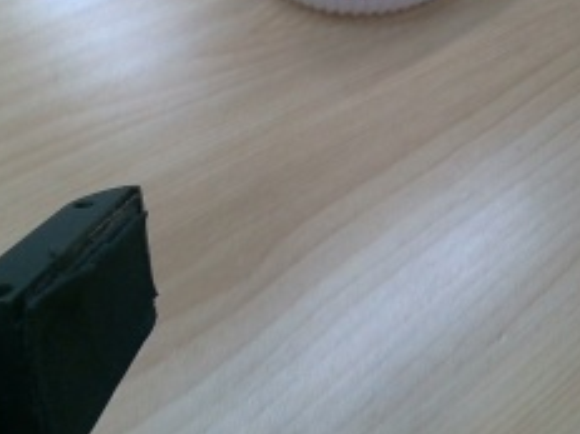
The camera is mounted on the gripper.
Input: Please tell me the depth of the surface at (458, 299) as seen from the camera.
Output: 7.1 in
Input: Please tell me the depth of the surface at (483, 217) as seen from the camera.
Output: 7.8 in
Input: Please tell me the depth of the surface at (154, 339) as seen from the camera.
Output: 7.1 in
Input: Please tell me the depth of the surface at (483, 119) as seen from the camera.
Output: 8.9 in
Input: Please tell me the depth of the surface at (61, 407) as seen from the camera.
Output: 2.9 in
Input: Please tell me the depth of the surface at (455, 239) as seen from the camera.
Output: 7.6 in
